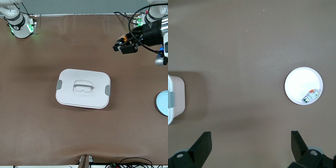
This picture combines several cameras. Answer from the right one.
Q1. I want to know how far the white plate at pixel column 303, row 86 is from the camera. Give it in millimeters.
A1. 655 mm

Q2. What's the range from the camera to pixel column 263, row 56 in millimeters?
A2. 673 mm

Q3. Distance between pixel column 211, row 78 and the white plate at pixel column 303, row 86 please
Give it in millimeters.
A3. 466 mm

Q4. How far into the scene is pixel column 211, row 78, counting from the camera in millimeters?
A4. 703 mm

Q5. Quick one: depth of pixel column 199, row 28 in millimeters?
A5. 699 mm

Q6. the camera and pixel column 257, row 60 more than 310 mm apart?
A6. yes

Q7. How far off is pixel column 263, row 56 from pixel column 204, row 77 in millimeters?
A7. 316 mm

